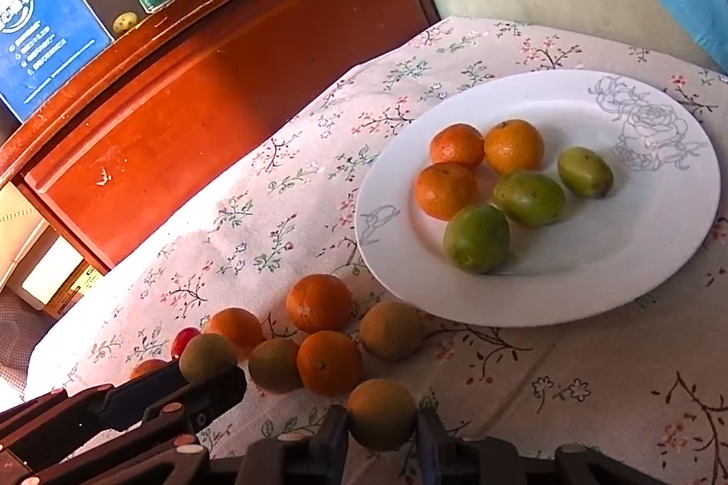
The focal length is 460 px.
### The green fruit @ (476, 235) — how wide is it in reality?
3.2 cm

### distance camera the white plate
18.7 cm

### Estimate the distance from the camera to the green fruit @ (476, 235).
19.6 cm

